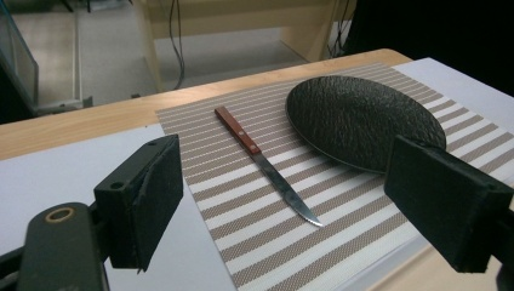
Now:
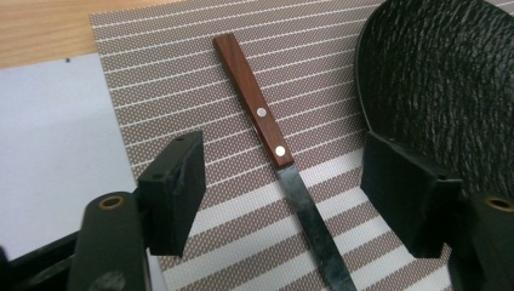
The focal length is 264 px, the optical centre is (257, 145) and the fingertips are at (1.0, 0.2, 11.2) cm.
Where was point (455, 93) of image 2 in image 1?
[350, 116]
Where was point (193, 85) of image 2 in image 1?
[206, 130]
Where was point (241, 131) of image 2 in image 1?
[232, 145]
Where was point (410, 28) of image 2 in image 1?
[317, 93]
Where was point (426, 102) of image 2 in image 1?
[333, 121]
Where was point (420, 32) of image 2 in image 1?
[323, 94]
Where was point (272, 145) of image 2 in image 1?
[248, 144]
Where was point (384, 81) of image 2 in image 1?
[306, 114]
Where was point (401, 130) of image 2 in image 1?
[319, 133]
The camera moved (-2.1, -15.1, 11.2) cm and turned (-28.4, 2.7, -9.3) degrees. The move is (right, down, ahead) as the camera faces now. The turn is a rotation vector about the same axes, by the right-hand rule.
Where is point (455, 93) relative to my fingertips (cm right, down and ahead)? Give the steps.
In image 1: (350, 116)
Lens distortion: small
Corrected for the turn = (350, 116) rotated by (28.4, -2.7, 9.3) degrees = (368, -16)
Disparity in y = -16 - 93 = -109 px
Pixels from centre = -16 - 145 = -161 px
Depth = (focal length * move down - pixels from centre * move ahead) / disparity = (264 * (-15.1) - (-161) * 11.2) / (-109) = (-3986.4 - (-1803.2)) / (-109) = -2183.2 / (-109) = 20.0 cm
Right of the camera ~ 15.2 cm
Down from the camera ~ -4.0 cm
Offset = (right, down, depth) - fingertips = (15.2, -4.0, 20.0) - (1.0, 0.2, 11.2) = (14.2, -4.2, 8.8) cm
Would the fingertips close on that exact spot? no
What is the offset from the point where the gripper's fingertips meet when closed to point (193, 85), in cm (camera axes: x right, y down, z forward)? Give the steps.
In image 1: (206, 130)
Lens distortion: small
Corrected for the turn = (206, 130) rotated by (28.4, -2.7, 9.3) degrees = (198, -30)
Disparity in y = -30 - 85 = -115 px
Pixels from centre = -30 - 145 = -175 px
Depth = (focal length * move down - pixels from centre * move ahead) / disparity = (264 * (-15.1) - (-175) * 11.2) / (-115) = (-3986.4 - (-1960)) / (-115) = -2026.4 / (-115) = 17.6 cm
Right of the camera = (x - centre x) * depth / focal length = (193 - 257) * 17.6 / 264 = -4.3 cm
Down from the camera = (y - centre y) * depth / focal length = (85 - 145) * 17.6 / 264 = -4.0 cm
Offset = (right, down, depth) - fingertips = (-4.3, -4.0, 17.6) - (1.0, 0.2, 11.2) = (-5.3, -4.2, 6.4) cm
Would the fingertips close on that exact spot? no
